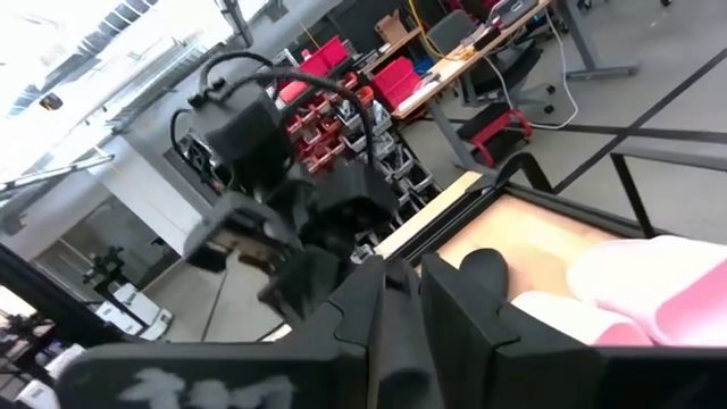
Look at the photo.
Please estimate how far point (717, 133) lies from point (58, 78).
A) 39.52 metres B) 20.01 metres C) 10.13 metres D) 5.13 metres
D
Let me know the depth of point (311, 151).
A) 2.31 metres B) 9.11 metres C) 18.11 metres D) 4.59 metres
A
Which is at less depth: point (150, 157) or point (717, 133)?
A) point (150, 157) B) point (717, 133)
B
closer one? point (119, 168) / point (720, 97)
A) point (119, 168) B) point (720, 97)
B
